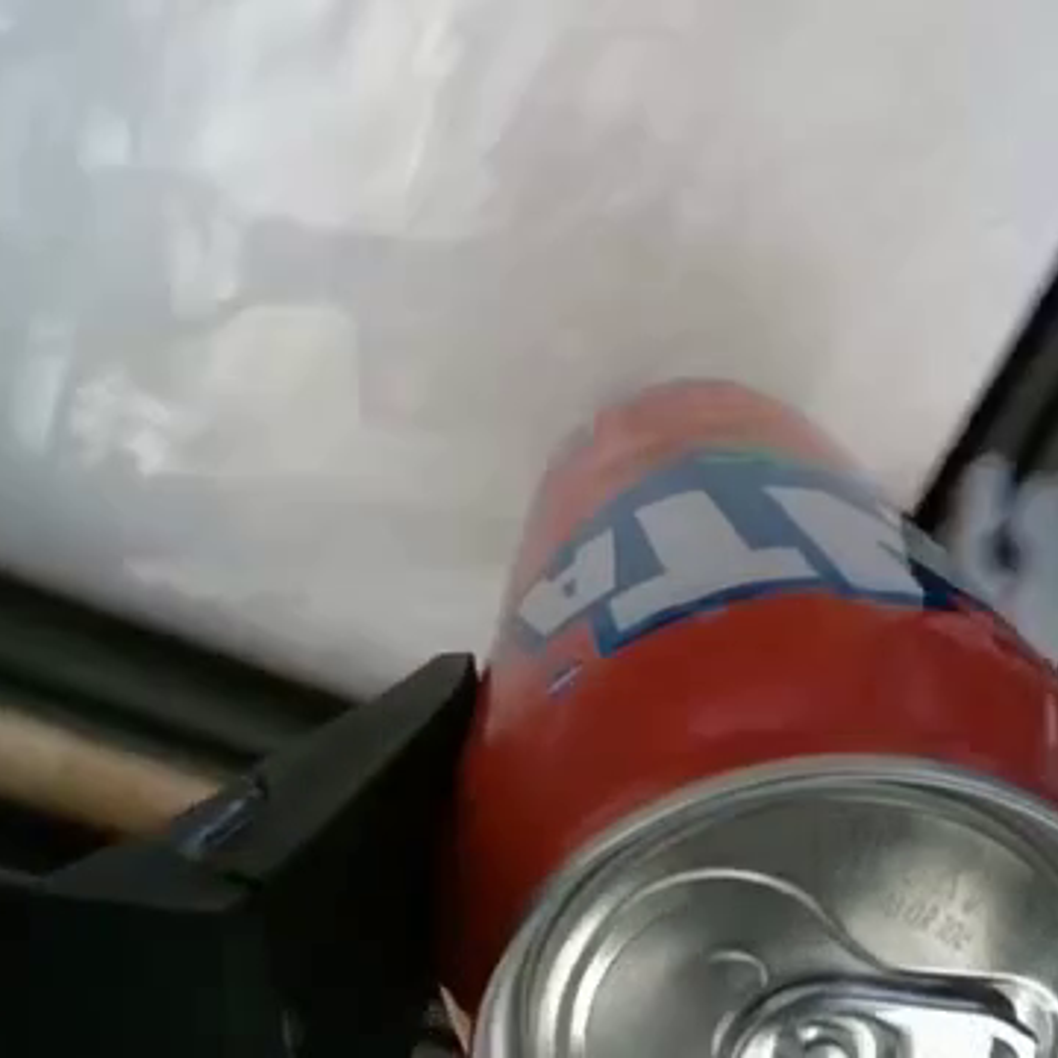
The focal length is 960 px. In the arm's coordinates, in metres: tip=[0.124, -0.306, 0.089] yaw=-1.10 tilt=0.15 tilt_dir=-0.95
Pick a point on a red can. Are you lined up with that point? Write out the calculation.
Red can: at (789, 739)
Where the gripper would land: (737, 704)
Error right in the picture ~ -0.006 m, ignoring height (the point only appears right of the landing spot because of the viewpoint)
Error up in the picture ~ 0.017 m, ignoring height (the point only appears below the landing spot because of the viewpoint)
Picture right, in the arm's axes = (cos(yaw), sin(yaw)) = (cos(-1.10), sin(-1.10)) = (0.454, -0.891)
Picture up, in the arm's axes = (-sin(yaw), cos(yaw)) = (0.891, 0.454)
Move = error right * picture right + error up * picture up = -0.006 * (0.454, -0.891) + 0.017 * (0.891, 0.454) = (0.012, 0.013) m
Target = tip + move = (0.124, -0.306) + (0.012, 0.013) = (0.136, -0.293) m
Length of the move = sqrt(0.012**2 + 0.013**2) = 0.018 m
Lined up (within 0.02 m)? 0.018 < 0.02, so yes
